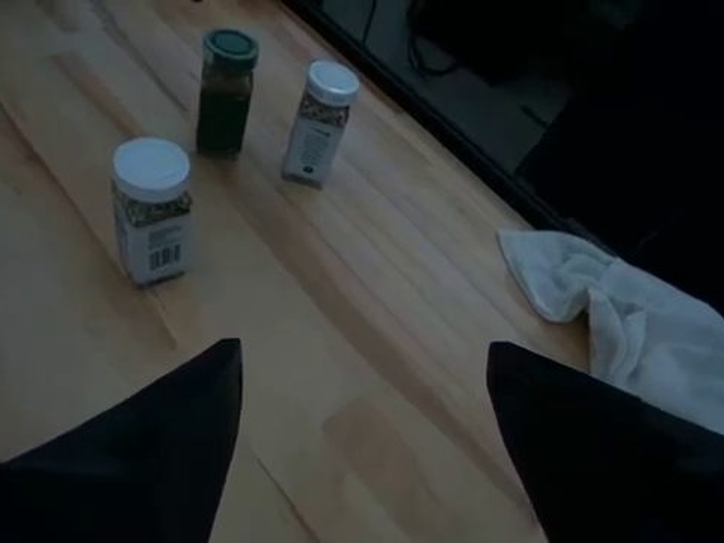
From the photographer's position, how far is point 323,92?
0.395m

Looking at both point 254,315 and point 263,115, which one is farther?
point 263,115

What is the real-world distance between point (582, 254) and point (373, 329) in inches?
9.95

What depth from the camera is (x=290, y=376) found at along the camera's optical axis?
14.07 inches

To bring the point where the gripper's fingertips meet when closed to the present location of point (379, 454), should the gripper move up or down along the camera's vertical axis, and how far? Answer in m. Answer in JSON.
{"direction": "down", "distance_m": 0.111}

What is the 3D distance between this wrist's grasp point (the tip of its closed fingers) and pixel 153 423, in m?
0.054

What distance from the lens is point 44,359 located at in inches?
12.06

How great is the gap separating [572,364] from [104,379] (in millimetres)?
387

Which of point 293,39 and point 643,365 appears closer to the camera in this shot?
point 643,365

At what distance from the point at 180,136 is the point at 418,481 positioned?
1.210ft

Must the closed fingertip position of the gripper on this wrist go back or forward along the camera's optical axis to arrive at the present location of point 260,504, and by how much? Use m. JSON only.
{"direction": "forward", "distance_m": 0.192}

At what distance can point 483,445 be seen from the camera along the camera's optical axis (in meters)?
0.377

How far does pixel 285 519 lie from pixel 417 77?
2312 millimetres

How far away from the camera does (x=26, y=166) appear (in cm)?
38.4

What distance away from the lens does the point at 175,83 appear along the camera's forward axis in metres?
0.500

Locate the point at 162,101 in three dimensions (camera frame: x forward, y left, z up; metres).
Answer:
(0.479, 0.202, 0.171)

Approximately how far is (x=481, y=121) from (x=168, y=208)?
219.5cm

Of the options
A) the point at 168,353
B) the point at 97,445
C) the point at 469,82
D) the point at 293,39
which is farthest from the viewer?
the point at 469,82

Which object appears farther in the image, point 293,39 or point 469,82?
point 469,82

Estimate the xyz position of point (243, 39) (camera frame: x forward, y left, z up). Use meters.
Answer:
(0.390, 0.096, 0.188)

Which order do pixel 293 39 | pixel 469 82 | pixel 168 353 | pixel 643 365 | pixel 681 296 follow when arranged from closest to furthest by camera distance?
pixel 168 353, pixel 643 365, pixel 681 296, pixel 293 39, pixel 469 82

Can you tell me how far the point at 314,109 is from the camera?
0.407 m

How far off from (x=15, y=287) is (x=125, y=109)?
0.213 metres

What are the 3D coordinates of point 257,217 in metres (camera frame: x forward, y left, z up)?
(0.432, 0.094, 0.048)

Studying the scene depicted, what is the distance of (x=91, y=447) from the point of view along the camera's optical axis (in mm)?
58

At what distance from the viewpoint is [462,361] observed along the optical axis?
1.366ft

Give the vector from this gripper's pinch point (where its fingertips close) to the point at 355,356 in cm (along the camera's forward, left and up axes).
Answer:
(27.6, 0.8, -4.8)
